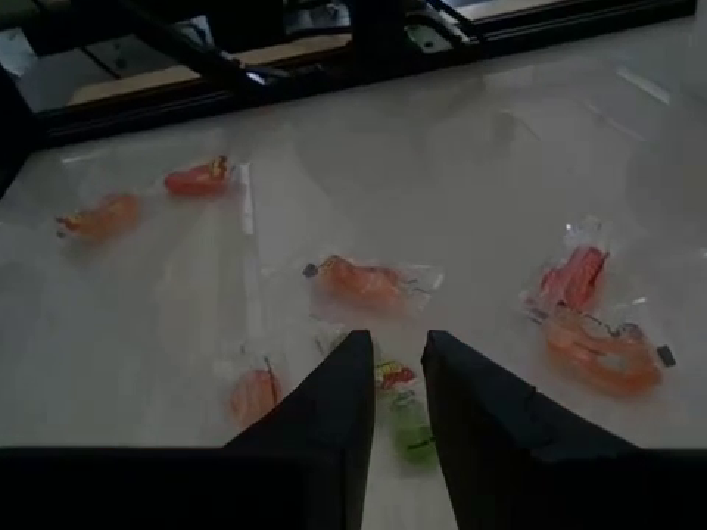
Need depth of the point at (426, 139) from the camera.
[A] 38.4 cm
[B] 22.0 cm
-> A
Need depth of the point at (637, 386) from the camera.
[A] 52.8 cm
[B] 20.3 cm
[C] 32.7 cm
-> B
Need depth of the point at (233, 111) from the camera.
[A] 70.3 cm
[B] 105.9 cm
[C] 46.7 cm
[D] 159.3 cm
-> C
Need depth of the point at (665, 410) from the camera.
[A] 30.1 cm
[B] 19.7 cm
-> B
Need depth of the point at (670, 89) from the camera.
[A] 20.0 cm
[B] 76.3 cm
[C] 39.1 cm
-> C
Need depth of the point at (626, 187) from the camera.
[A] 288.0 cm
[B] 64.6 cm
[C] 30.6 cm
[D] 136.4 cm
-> C
